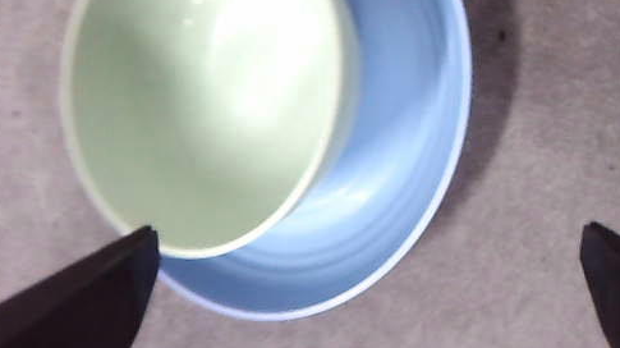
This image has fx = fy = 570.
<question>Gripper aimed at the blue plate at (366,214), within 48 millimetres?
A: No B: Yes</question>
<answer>A</answer>
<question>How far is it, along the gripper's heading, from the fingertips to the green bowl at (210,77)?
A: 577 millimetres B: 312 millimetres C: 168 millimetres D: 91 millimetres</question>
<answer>C</answer>
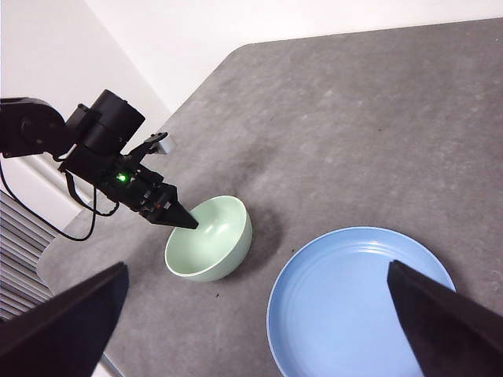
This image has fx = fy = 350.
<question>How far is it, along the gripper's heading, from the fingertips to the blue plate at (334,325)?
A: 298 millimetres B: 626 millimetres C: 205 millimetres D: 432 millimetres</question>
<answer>C</answer>
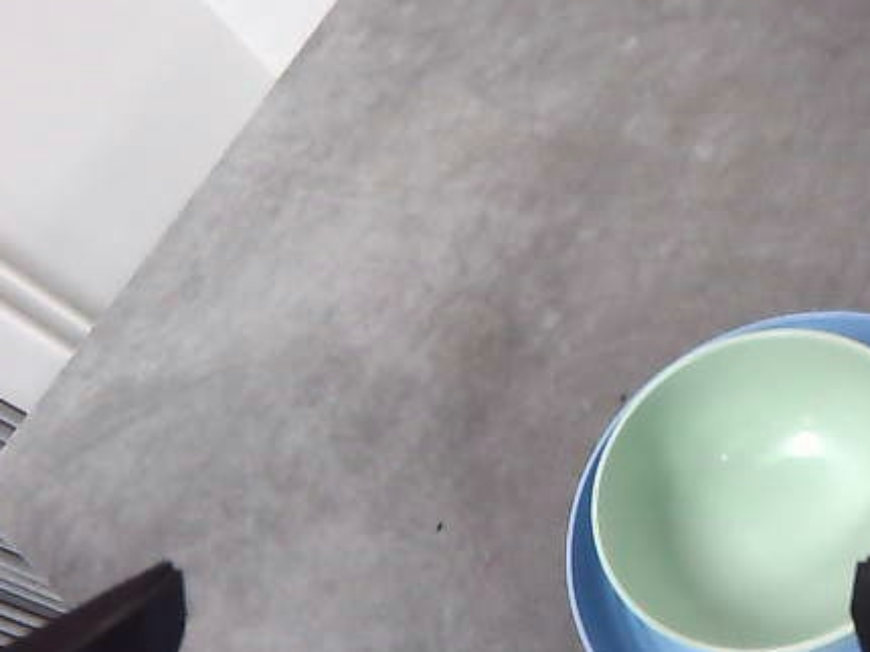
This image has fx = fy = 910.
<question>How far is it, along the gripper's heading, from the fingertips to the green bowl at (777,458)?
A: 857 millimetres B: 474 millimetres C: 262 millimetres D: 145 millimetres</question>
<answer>C</answer>
